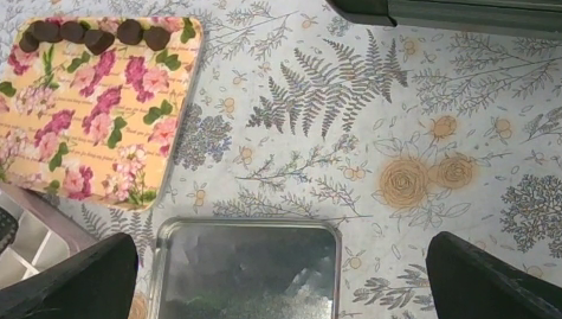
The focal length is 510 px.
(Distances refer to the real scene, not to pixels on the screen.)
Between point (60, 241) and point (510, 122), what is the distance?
0.419 metres

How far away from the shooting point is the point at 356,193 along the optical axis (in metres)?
0.439

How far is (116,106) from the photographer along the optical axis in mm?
577

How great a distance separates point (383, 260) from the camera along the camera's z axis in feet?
1.357

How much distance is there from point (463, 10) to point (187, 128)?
1.069 ft

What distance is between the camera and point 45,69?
0.646 metres

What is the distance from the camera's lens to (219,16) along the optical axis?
55.8 cm

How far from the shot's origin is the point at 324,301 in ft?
1.384

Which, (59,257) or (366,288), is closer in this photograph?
(366,288)

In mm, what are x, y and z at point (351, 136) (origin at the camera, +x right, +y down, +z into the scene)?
(63, -20, 456)

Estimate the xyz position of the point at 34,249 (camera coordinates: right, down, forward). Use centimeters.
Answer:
(-24.9, 9.1, 51.4)

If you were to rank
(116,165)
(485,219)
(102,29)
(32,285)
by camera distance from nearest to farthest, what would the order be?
(32,285)
(485,219)
(116,165)
(102,29)

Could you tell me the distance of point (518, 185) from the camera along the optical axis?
388 mm

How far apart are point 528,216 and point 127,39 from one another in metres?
0.450

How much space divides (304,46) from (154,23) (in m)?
0.187

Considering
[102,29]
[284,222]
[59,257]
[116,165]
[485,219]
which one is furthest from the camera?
[102,29]

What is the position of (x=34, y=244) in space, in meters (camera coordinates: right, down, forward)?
(-0.250, 0.087, 0.515)

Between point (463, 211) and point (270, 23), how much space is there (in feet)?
0.881

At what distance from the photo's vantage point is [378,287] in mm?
410

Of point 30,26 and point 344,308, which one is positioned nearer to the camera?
point 344,308

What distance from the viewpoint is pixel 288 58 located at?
1.661 ft

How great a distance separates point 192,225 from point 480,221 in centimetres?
26.3

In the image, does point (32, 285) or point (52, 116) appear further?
point (52, 116)
